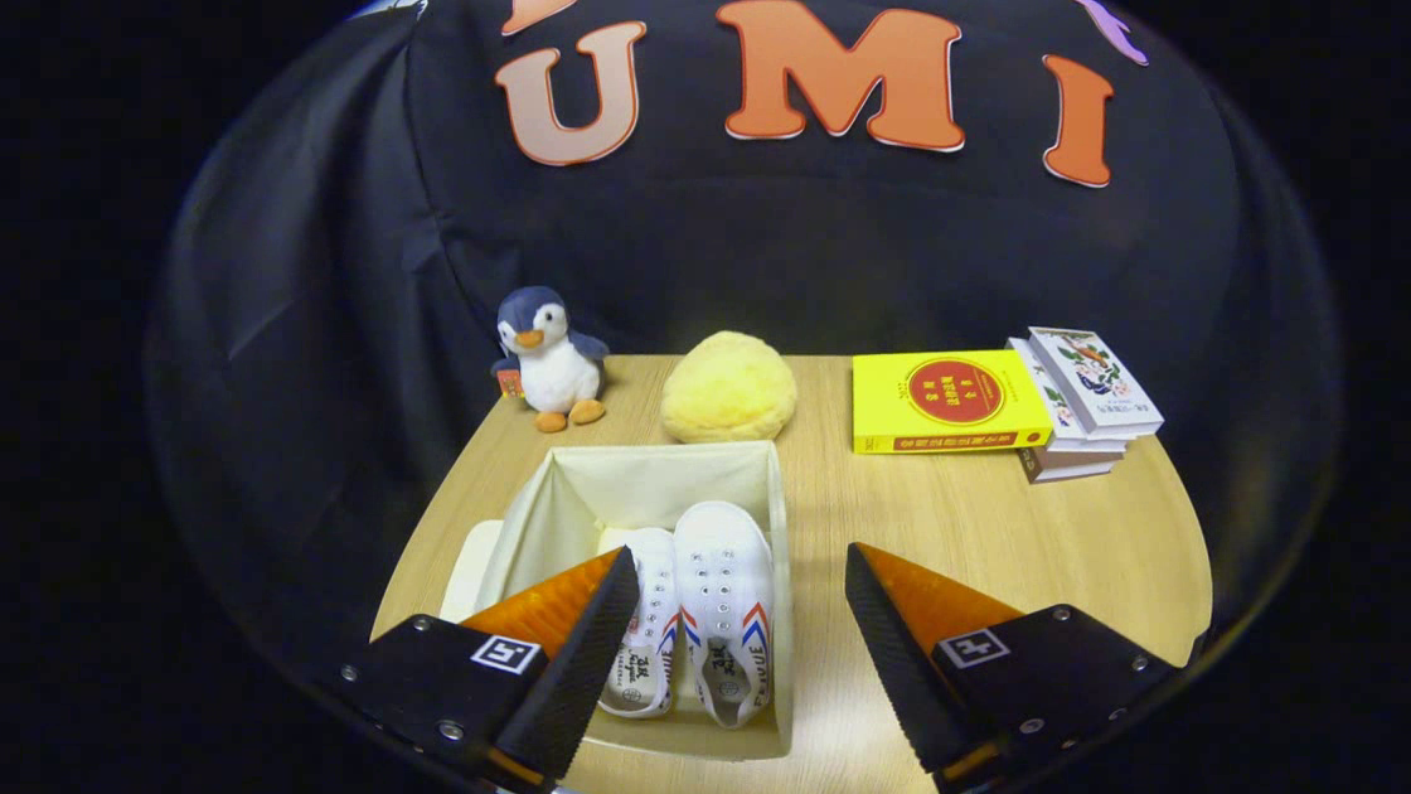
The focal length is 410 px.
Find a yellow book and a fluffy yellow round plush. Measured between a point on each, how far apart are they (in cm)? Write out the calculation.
Yellow book: pixel (946, 401), depth ≈ 48.3 cm
Fluffy yellow round plush: pixel (728, 388), depth ≈ 46.0 cm
Gap across the image ≈ 27.8 cm
Depth gap = 48.3 − 46.0 = 2.3 cm
Total distance = √(gap across the image² + depth gap²) = √(27.8² + 2.3²) = 27.9 cm
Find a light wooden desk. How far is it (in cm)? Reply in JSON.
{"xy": [1028, 536], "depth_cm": 36.2}
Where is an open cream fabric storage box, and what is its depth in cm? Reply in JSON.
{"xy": [575, 497], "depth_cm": 34.7}
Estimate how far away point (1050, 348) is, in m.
0.498
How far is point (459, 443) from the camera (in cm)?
87.7
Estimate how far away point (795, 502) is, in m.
0.451
